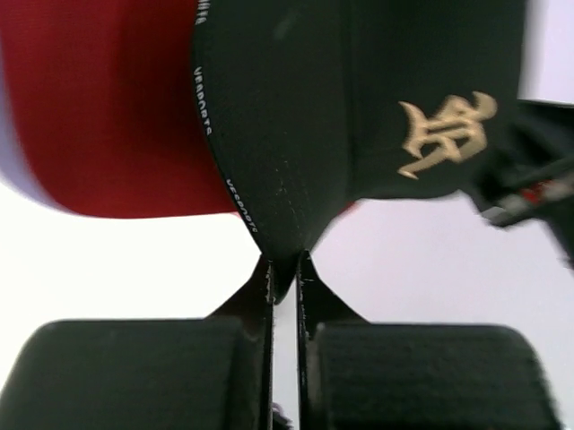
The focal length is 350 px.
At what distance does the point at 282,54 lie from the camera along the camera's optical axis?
0.124 metres

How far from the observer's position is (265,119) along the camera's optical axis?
4.86 inches

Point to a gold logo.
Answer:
(446,133)

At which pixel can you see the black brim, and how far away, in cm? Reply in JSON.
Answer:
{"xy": [285, 256], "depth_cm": 13.2}

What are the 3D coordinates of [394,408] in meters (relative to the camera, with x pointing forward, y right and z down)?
(0.030, 0.009, 0.017)

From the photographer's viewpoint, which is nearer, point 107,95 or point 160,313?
point 107,95

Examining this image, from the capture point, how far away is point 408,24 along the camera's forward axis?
147 millimetres

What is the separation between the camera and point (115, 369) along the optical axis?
0.104ft

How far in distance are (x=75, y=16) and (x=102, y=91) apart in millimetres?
23

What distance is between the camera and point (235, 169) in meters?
0.115

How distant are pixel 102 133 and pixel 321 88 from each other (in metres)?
0.086

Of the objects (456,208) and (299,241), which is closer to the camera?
(299,241)

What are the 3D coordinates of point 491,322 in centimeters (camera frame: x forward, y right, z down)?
(56.4, 33.0, 17.5)

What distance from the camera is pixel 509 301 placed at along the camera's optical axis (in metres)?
0.554

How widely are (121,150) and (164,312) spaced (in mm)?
287

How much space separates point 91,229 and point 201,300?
0.191 m

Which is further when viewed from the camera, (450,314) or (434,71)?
(450,314)

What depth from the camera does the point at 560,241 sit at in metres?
0.214

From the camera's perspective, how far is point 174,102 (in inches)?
5.30
